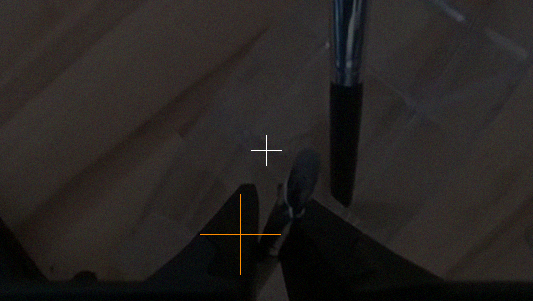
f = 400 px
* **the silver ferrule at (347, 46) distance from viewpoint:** 10.4 centimetres
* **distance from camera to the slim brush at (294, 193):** 9.6 centimetres
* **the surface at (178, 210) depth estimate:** 20.4 centimetres
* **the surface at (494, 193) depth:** 20.2 centimetres
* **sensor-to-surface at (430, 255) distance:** 20.1 centimetres
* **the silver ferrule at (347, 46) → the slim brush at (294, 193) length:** 4.1 centimetres
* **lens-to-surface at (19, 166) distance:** 20.7 centimetres
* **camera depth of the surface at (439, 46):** 20.8 centimetres
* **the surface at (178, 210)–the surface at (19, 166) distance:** 9.3 centimetres
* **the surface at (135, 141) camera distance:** 20.7 centimetres
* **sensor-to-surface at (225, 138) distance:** 20.6 centimetres
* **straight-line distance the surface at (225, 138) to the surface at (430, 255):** 11.6 centimetres
